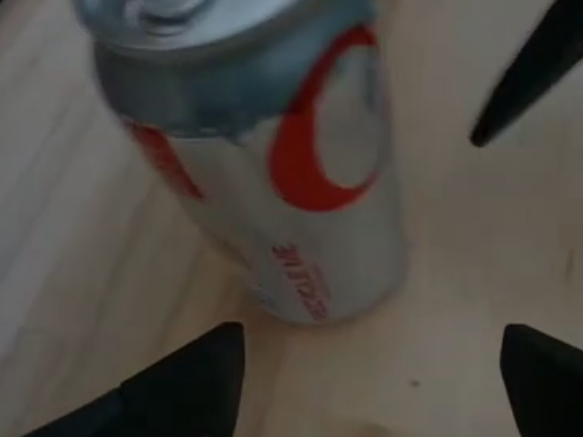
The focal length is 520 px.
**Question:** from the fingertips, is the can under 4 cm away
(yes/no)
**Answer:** no

